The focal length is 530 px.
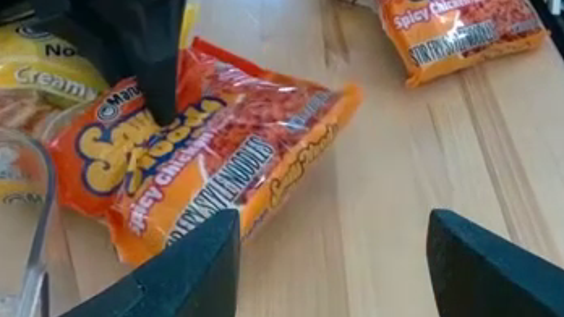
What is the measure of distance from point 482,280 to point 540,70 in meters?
0.360

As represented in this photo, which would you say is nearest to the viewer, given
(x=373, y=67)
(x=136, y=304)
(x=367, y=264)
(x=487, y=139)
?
(x=136, y=304)

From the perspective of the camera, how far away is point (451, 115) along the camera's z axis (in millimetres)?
351

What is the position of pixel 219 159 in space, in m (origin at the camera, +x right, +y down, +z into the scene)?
(-0.030, 0.000, 0.252)

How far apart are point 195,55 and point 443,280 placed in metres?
0.236

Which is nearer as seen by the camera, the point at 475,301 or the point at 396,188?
the point at 475,301

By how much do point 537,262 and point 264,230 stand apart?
0.212 meters

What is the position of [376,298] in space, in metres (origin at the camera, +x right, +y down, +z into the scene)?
(0.048, 0.070, 0.267)

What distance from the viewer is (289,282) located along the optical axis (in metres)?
0.269

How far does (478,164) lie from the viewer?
326 millimetres

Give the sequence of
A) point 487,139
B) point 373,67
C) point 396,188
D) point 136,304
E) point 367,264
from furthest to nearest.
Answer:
point 373,67
point 487,139
point 396,188
point 367,264
point 136,304

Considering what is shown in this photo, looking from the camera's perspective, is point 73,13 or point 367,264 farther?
point 367,264

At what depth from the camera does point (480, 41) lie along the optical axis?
363 millimetres

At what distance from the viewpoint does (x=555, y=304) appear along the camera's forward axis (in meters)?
0.067

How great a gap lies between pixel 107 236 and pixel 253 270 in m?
0.079

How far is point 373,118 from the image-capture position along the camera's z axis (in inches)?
13.53

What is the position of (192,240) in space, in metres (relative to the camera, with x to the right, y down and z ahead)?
(-0.015, 0.014, 0.089)

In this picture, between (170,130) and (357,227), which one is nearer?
(170,130)

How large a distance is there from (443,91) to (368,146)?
0.080m

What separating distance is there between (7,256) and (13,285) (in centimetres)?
1.7

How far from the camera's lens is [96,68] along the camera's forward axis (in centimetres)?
26.8

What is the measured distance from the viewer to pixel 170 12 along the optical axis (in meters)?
0.246

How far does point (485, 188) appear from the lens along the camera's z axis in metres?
0.315
